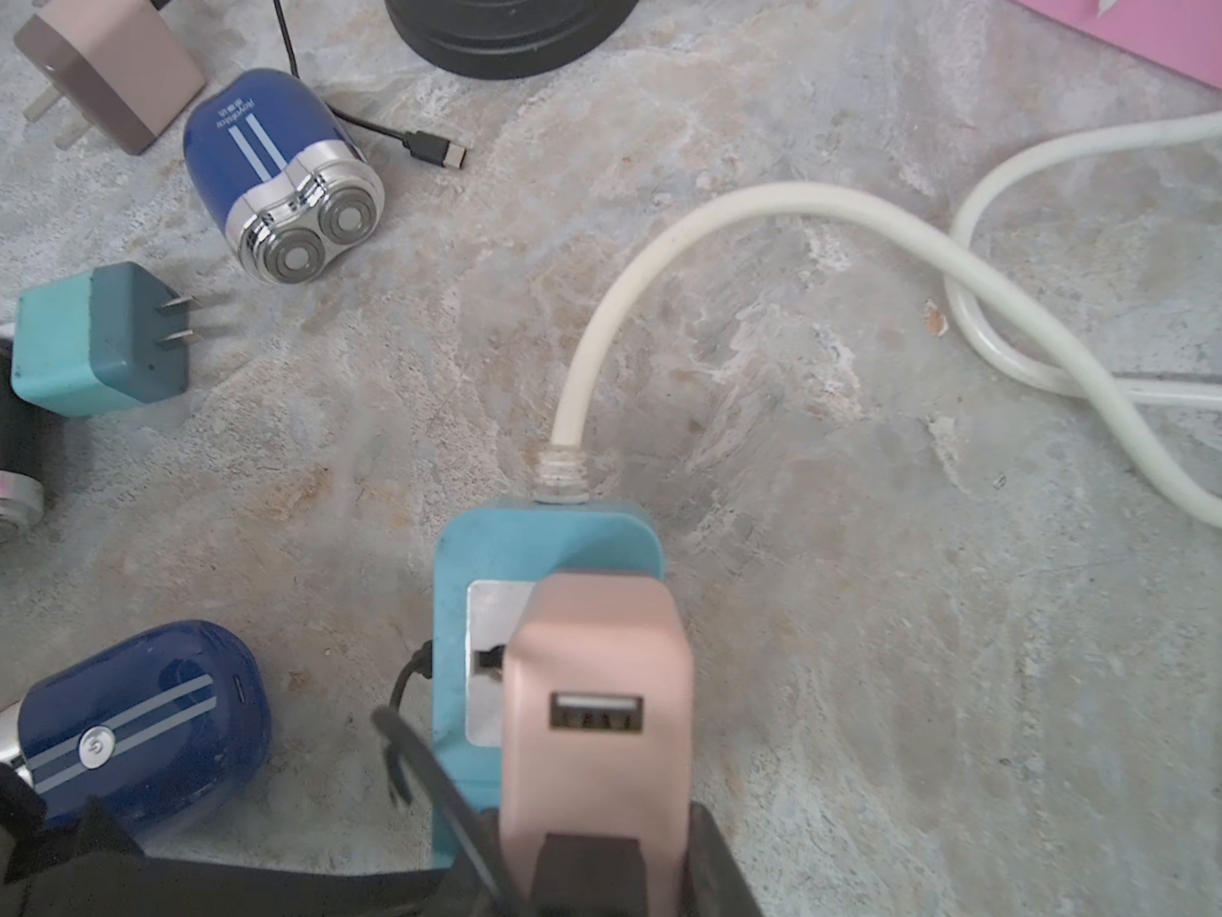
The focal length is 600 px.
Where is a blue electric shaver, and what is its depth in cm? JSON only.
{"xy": [147, 738], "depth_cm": 17.0}
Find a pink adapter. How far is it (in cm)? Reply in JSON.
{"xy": [591, 711], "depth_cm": 8.2}
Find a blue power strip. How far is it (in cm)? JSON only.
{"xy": [547, 538], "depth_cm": 12.7}
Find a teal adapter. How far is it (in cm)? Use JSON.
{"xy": [92, 342], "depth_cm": 20.4}
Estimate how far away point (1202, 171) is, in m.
0.207
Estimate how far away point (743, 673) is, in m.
0.186
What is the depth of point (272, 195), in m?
0.201
